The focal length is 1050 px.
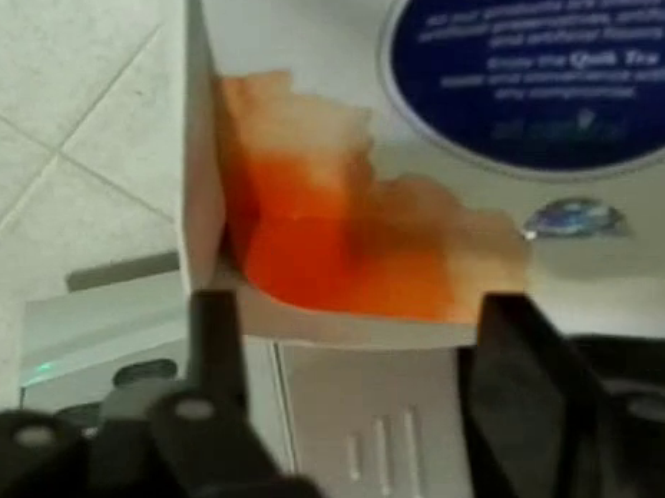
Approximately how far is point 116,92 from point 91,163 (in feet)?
0.090

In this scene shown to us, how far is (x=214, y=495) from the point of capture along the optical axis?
0.102 m

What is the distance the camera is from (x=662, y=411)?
0.442 feet

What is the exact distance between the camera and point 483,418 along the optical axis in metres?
0.172

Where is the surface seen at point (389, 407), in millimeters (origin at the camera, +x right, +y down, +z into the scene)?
(13, 38, 256)

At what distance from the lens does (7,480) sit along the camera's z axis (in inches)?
4.21

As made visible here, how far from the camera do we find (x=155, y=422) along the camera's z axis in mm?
123

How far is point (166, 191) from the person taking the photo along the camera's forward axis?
1.118 feet

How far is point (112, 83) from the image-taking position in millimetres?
313

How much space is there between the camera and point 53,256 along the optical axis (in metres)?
0.349

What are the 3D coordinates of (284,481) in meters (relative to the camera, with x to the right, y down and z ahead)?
(-0.005, 0.023, 0.106)

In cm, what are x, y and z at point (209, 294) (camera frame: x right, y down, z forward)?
(-1.9, 0.7, 16.2)

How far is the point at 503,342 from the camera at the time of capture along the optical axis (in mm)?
162
